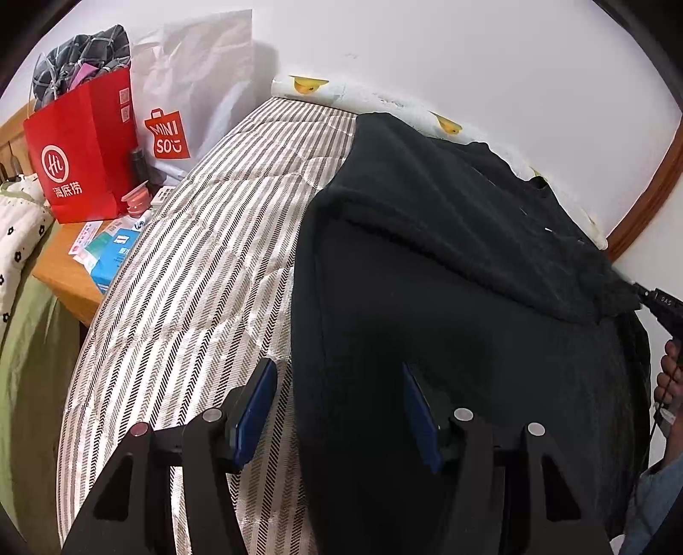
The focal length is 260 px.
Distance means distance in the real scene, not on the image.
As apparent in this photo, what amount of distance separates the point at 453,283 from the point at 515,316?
63 mm

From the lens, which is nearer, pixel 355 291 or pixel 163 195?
pixel 355 291

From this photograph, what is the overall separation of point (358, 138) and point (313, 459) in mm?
293

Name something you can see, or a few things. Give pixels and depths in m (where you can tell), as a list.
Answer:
- bedside table [64, 273]
- duck-print roll [324, 87]: 0.322 m
- white shopping bag [192, 89]: 0.253 m
- black sweatshirt [448, 299]: 0.167 m
- striped mattress [205, 273]: 0.146 m
- red paper bag [81, 154]

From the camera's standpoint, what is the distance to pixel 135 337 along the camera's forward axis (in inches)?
4.42

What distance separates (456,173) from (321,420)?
262 millimetres

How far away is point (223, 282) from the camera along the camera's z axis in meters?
0.15

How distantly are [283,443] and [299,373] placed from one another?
0.114 ft

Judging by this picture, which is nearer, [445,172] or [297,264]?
[297,264]

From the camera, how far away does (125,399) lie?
93 millimetres

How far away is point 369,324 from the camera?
0.14 metres

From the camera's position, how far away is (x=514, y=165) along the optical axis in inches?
14.97

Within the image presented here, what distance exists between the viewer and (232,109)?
1.051 ft

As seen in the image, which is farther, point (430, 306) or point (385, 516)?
point (430, 306)

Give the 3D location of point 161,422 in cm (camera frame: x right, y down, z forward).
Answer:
(-8.4, 6.0, 9.5)

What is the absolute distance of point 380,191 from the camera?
0.631 ft

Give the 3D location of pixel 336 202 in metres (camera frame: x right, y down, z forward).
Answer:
(-0.001, -0.066, 0.179)

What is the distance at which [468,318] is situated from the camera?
163 mm
